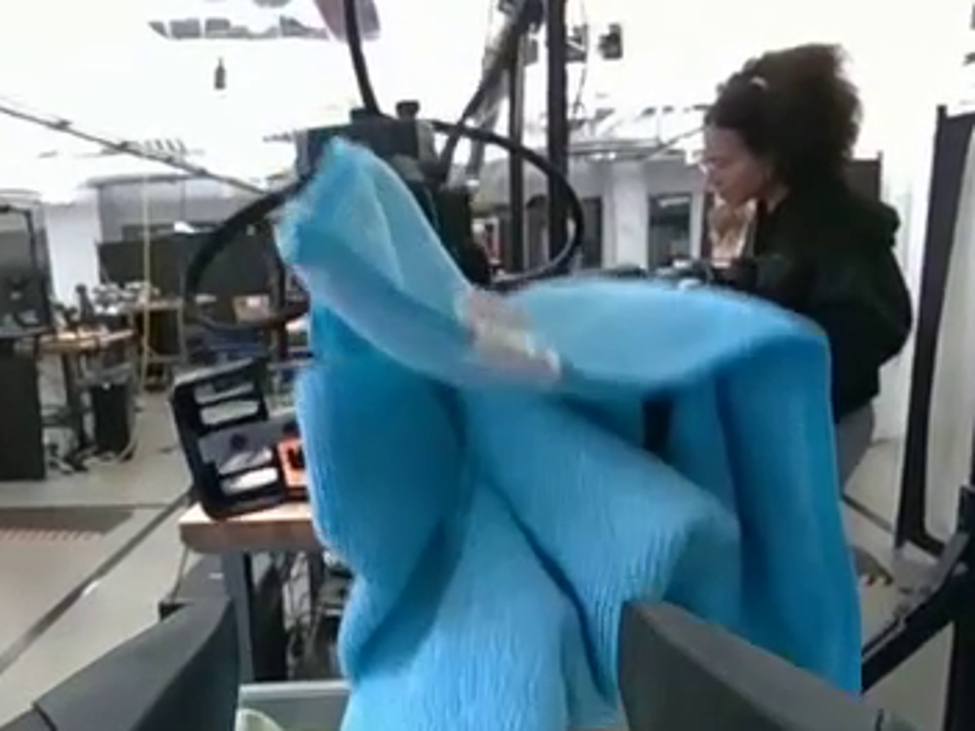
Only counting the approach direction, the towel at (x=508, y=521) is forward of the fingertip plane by 9.9 centimetres.
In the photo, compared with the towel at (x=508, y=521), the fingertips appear lower.
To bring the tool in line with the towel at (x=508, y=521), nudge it right.
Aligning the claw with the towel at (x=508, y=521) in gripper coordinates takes 2.5 centimetres to the right and 2.4 centimetres down.
